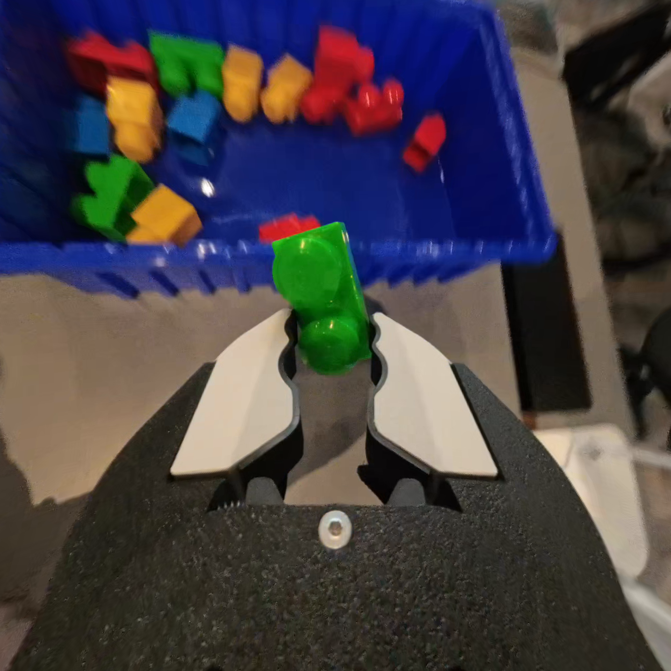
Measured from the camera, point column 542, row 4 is 0.454 m away.
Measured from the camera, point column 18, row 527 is 0.206 m away.
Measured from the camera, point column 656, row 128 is 1.872 m away.
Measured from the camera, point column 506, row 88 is 0.275 m away.
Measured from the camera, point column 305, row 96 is 0.297 m away.
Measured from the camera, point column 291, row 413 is 0.075 m away.
